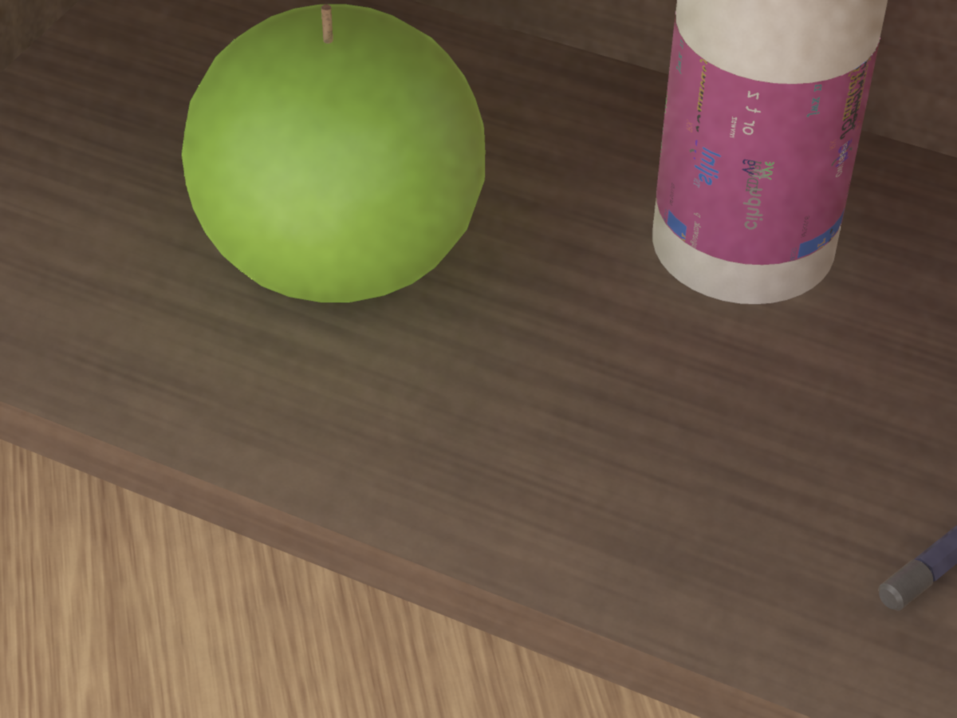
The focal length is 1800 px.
Prompt: what's the real distance the point at (149, 561) to the point at (384, 175)
In cm, please. A rough figure will do.
Response: 12

Prompt: How far off is the point at (795, 322) from whoever took this picture, in cm? A rough figure will do.
Response: 50

Prompt: Which is the far one, the point at (891, 558) or the point at (96, 238)?
Response: point at (96, 238)

Prompt: The point at (384, 175) is how far from the camera, in cm? A rough figure will do.
Response: 45

